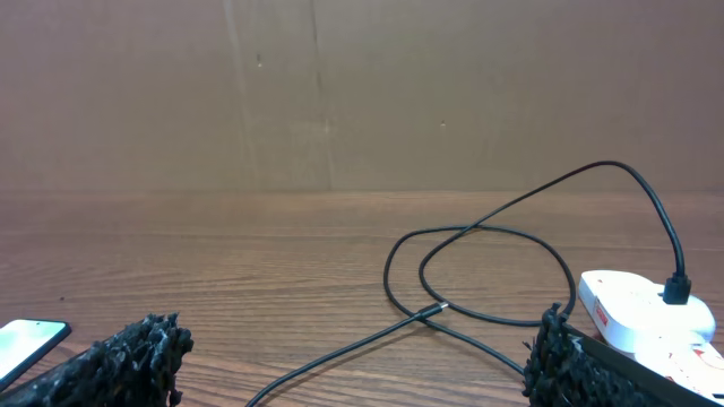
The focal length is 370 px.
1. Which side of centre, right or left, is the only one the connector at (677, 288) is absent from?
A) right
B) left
B)
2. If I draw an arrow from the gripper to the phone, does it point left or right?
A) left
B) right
A)
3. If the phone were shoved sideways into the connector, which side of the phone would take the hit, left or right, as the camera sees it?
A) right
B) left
A)
